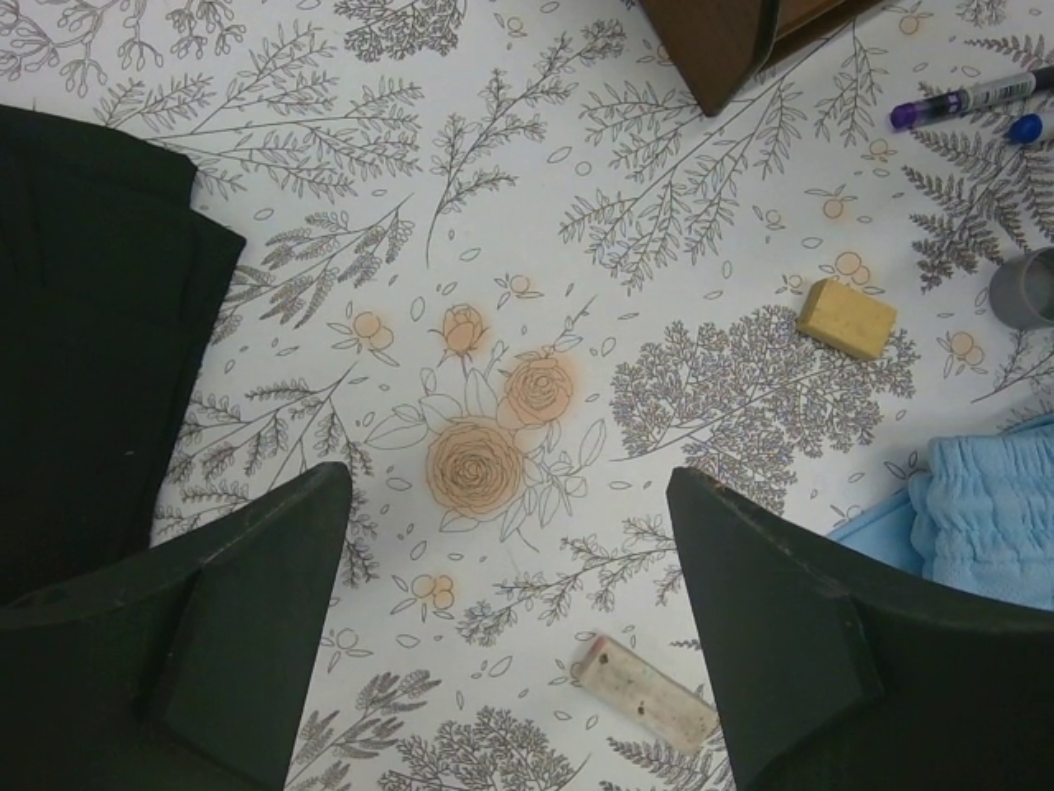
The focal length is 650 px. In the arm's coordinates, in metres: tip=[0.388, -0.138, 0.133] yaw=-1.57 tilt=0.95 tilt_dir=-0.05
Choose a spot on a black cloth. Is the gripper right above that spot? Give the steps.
Black cloth: at (116, 276)
Going straight down, the gripper lands at: (494, 465)
Error right in the picture ≈ -0.146 m
Error up in the picture ≈ 0.072 m
Picture right, in the arm's axes = (cos(yaw), sin(yaw)) = (cos(-1.57), sin(-1.57)) = (0.001, -1.000)
Picture up, in the arm's axes = (-sin(yaw), cos(yaw)) = (1.000, 0.001)
Move = error right * picture right + error up * picture up = -0.146 * (0.001, -1.000) + 0.072 * (1.000, 0.001) = (0.072, 0.146) m
Goal = tip + move = (0.388, -0.138) + (0.072, 0.146) = (0.460, 0.008) m
Distance to move = sqrt(0.072^2 + 0.146^2) = 0.163 m
Lined up (within 0.02 m)? 0.163 >= 0.02, so no
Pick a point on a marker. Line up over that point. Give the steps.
Marker: at (1018, 86)
Going straight down, the gripper lands at: (494, 465)
Error right in the picture ≈ 0.219 m
Error up in the picture ≈ 0.158 m
Picture right, in the arm's axes = (cos(yaw), sin(yaw)) = (cos(-1.57), sin(-1.57)) = (0.001, -1.000)
Picture up, in the arm's axes = (-sin(yaw), cos(yaw)) = (1.000, 0.001)
Move = error right * picture right + error up * picture up = 0.219 * (0.001, -1.000) + 0.158 * (1.000, 0.001) = (0.158, -0.219) m
Goal = tip + move = (0.388, -0.138) + (0.158, -0.219) = (0.546, -0.357) m
Distance to move = sqrt(0.158^2 + (-0.219)^2) = 0.270 m
Lined up before moving (within 0.02 m)? 0.270 >= 0.02, so no
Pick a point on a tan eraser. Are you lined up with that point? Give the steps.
Tan eraser: at (840, 317)
Going straight down, the gripper lands at: (494, 465)
Error right in the picture ≈ 0.138 m
Error up in the picture ≈ 0.059 m
Picture right, in the arm's axes = (cos(yaw), sin(yaw)) = (cos(-1.57), sin(-1.57)) = (0.001, -1.000)
Picture up, in the arm's axes = (-sin(yaw), cos(yaw)) = (1.000, 0.001)
Move = error right * picture right + error up * picture up = 0.138 * (0.001, -1.000) + 0.059 * (1.000, 0.001) = (0.059, -0.138) m
Goal = tip + move = (0.388, -0.138) + (0.059, -0.138) = (0.447, -0.276) m
Distance to move = sqrt(0.059^2 + (-0.138)^2) = 0.150 m
Lined up (within 0.02 m)? 0.150 >= 0.02, so no
